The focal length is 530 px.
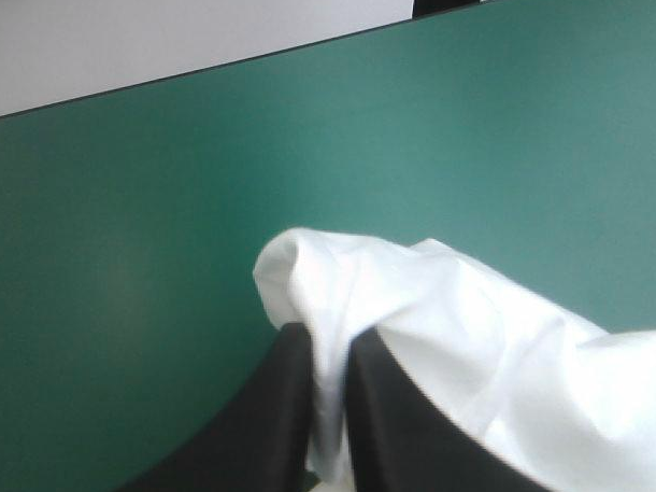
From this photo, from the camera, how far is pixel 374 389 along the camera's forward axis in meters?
0.088

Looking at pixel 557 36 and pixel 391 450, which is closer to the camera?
pixel 391 450

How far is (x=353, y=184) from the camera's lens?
273 mm

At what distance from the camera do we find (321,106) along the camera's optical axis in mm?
297

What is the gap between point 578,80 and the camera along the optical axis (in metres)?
0.282

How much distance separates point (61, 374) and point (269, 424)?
213 millimetres

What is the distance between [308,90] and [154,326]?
154 millimetres

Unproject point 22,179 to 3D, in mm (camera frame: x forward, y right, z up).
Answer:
(304, -174, 38)

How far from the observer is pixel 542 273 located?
242mm

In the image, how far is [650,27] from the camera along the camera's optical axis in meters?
0.290

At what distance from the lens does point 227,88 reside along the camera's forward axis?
31.2 cm

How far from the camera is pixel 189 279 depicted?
0.264 m

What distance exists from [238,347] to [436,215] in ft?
0.371

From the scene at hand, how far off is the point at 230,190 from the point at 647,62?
23.1cm

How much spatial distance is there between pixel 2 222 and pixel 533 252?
27.7 cm

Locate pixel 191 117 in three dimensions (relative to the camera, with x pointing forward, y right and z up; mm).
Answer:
(306, -79, 74)

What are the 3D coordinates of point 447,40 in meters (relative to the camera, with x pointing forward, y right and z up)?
(0.305, 0.070, 0.119)

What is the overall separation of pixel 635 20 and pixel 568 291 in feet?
0.553

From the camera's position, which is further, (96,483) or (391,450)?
(96,483)

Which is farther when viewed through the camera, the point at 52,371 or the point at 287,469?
the point at 52,371

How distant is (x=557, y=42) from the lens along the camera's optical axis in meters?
0.294
